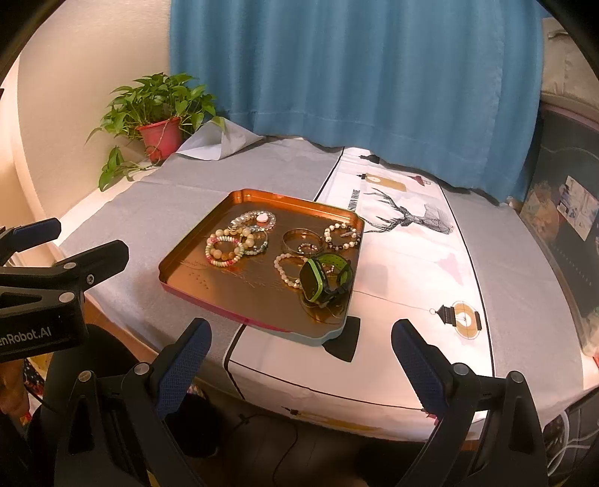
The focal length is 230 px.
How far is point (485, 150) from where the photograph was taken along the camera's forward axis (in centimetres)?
44.8

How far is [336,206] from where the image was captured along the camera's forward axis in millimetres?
406

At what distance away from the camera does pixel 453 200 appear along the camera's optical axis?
524 millimetres

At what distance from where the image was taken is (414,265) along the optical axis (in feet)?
1.077

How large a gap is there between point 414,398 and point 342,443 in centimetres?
52.6

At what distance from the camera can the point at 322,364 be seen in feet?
0.703

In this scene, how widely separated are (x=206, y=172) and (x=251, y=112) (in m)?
0.299

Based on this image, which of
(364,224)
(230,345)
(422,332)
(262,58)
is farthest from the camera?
(262,58)

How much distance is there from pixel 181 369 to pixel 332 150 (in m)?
0.755

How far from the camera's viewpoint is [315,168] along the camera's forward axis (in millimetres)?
578

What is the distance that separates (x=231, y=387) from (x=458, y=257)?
429 mm

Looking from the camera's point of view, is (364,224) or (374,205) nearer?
(364,224)

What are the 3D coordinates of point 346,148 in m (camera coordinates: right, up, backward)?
(0.152, 0.342, -0.687)

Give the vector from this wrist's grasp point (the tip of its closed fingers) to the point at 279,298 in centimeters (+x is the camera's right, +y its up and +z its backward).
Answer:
(-2.6, -1.8, -14.4)

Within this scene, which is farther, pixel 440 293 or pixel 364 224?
pixel 364 224

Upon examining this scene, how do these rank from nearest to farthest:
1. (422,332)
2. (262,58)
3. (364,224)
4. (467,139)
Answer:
(422,332)
(364,224)
(467,139)
(262,58)

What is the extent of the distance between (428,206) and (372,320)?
36.7cm

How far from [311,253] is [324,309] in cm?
9.8

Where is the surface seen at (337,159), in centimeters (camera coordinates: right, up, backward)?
(11.3, 28.3, -64.6)

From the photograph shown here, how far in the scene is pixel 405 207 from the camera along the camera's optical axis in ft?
1.520

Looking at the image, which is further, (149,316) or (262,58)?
(262,58)

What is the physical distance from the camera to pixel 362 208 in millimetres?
439

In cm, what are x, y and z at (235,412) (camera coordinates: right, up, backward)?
(-19.6, -48.2, -55.7)

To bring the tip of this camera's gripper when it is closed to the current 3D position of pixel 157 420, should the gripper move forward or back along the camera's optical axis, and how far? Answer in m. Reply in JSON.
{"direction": "back", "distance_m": 0.086}

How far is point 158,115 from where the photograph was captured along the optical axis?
19.85 inches

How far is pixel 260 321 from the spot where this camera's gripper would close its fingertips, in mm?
118

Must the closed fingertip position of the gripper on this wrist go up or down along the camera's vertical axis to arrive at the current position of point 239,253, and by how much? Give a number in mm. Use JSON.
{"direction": "up", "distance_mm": 36}
